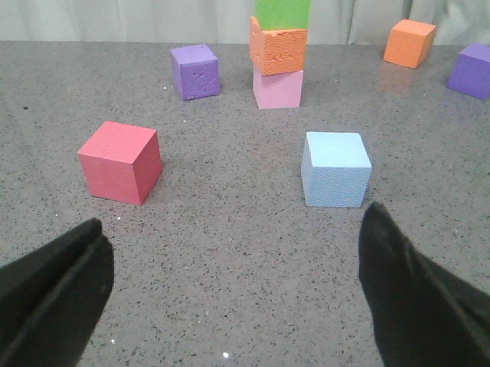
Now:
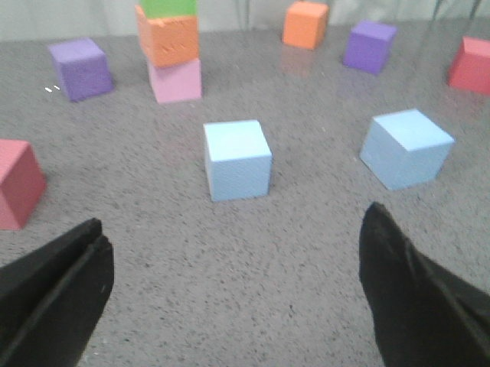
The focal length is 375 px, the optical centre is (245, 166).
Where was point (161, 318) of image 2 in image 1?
[256, 303]
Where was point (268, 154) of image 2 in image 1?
[368, 166]
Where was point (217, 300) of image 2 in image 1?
[308, 297]
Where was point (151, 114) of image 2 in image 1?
[253, 118]
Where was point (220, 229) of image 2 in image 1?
[313, 233]
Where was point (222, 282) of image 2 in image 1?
[313, 282]
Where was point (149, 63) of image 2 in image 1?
[255, 70]
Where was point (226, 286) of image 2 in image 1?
[316, 286]
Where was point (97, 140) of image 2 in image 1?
[205, 136]
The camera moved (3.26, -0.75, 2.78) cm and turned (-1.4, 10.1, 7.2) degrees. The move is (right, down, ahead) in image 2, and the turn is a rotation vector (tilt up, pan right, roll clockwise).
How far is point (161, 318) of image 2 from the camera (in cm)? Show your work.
In image 1: (256, 303)
Lens distortion: small
With the camera's turn undone = (256, 303) rotated by (1.4, -10.1, -7.2) degrees = (206, 295)
Parallax in x = 206 − 161 = 45 px
Pixels from centre = 206 − 245 = -39 px
Depth = (focal length × move right − pixels from centre × move ahead) / parallax = (375 × 3.26 − (-39) × 2.78) / 45 = (1222.5 − (-108.42)) / 45 = 1330.92 / 45 = 29.6 cm
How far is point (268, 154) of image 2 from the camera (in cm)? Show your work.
In image 1: (368, 166)
Lens distortion: small
With the camera's turn undone = (368, 166) rotated by (1.4, -10.1, -7.2) degrees = (297, 146)
Parallax in x = 297 − 268 = 29 px
Pixels from centre = 297 − 245 = 52 px
Depth = (focal length × move right − pixels from centre × move ahead) / parallax = (375 × 3.26 − 52 × 2.78) / 29 = (1222.5 − 144.56) / 29 = 1077.94 / 29 = 37.2 cm
